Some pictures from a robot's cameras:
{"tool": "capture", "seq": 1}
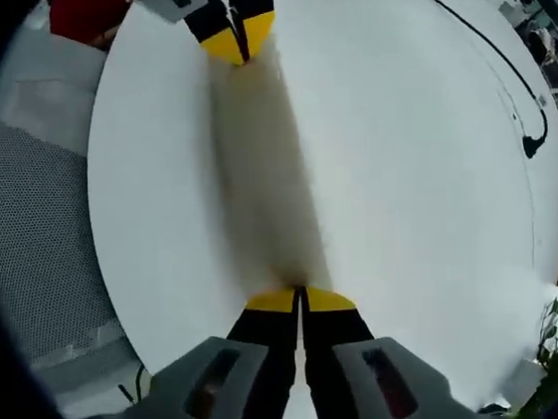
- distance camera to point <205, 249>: 16.0 cm
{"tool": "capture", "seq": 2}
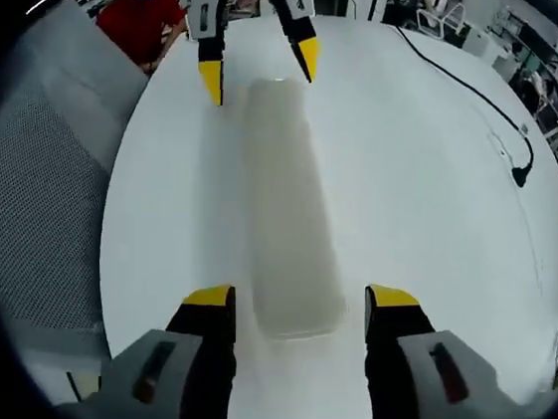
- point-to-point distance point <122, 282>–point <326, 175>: 22.2 cm
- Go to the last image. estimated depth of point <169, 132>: 21.5 cm
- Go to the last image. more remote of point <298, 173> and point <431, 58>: Point <431, 58>
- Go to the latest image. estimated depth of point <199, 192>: 18.4 cm
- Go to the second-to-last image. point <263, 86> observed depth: 15.8 cm
